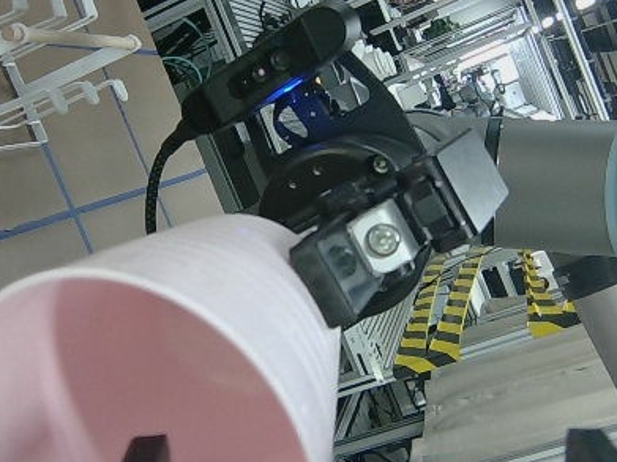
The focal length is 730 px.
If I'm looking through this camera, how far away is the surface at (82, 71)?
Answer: The camera sees the surface at (82, 71) at a depth of 0.874m.
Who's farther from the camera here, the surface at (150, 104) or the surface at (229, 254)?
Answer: Comparing the surface at (229, 254) and the surface at (150, 104), the more distant object is the surface at (150, 104).
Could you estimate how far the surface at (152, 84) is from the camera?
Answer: Seen from the camera, the surface at (152, 84) lies at a depth of 1.295m.
